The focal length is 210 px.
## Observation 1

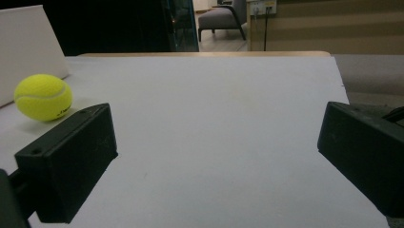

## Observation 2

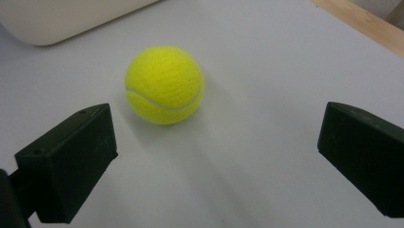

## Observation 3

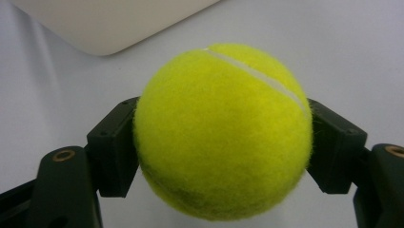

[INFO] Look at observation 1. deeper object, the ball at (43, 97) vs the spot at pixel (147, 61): the spot at pixel (147, 61)
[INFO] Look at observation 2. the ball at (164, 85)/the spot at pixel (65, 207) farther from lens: the ball at (164, 85)
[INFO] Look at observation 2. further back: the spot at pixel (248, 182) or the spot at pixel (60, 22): the spot at pixel (60, 22)
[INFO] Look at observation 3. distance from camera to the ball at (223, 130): 6cm
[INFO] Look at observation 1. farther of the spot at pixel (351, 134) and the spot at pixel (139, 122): the spot at pixel (139, 122)
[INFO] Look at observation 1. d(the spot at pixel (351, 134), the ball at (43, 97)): 33cm
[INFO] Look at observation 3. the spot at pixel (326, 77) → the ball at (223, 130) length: 16cm
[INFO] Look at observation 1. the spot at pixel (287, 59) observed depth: 39cm
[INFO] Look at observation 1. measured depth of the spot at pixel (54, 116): 29cm
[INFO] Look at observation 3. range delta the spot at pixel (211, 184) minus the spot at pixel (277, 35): -12cm
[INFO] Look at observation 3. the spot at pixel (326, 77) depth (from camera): 18cm
